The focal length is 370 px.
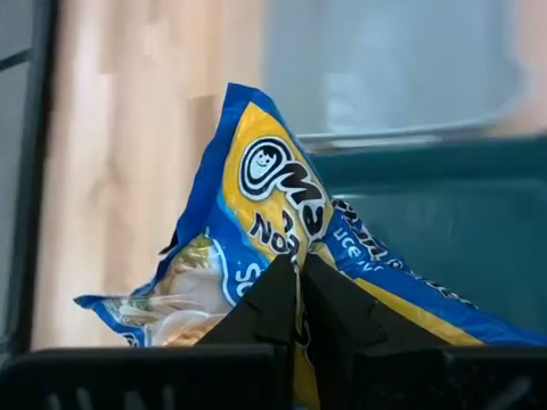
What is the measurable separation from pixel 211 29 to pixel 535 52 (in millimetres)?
289

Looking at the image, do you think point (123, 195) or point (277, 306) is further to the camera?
point (123, 195)

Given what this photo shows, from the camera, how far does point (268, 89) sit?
0.345 metres

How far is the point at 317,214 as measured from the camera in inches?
4.46

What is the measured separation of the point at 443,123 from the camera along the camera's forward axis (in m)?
0.279

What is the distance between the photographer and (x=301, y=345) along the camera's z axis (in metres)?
0.095

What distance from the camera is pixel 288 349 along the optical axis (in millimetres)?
63

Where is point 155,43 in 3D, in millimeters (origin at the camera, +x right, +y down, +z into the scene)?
(-134, -182, 413)

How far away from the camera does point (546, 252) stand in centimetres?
23.9

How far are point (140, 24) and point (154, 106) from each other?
0.113m

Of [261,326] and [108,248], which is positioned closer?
[261,326]

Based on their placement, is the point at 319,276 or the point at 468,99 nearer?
the point at 319,276

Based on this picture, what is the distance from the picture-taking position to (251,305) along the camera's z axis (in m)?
0.072

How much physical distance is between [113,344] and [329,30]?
36.2 centimetres

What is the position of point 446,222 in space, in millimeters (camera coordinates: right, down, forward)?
(122, 13, 264)

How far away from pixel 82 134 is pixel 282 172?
39.5cm

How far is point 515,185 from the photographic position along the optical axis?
0.832ft

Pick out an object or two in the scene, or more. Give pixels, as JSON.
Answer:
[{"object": "yellow-and-blue noodle packet", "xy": [271, 256]}]
